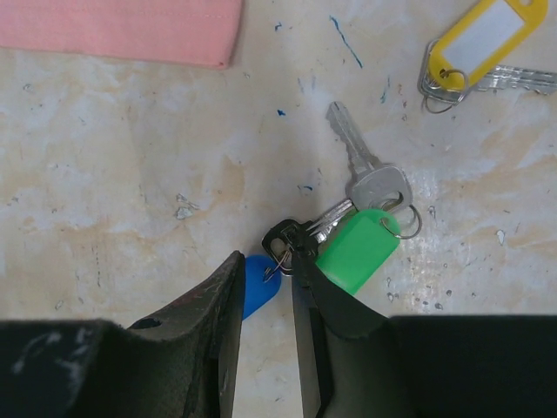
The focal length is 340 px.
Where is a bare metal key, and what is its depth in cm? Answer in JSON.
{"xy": [378, 182], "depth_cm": 14.4}
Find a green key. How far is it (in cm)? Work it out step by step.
Location: (364, 244)
Endpoints: (341, 231), (380, 264)
Apparent size = √((380 - 341)² + (264 - 231)²) = 51 px
Real size ≈ 2.2 cm
Depth = focal length × real size / apparent size = 340 × 2.2 / 51 = 14.7 cm
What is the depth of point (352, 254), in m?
0.14
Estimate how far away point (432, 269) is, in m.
0.15
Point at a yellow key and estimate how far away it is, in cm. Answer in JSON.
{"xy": [493, 28], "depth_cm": 12.8}
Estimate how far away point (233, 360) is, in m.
0.10
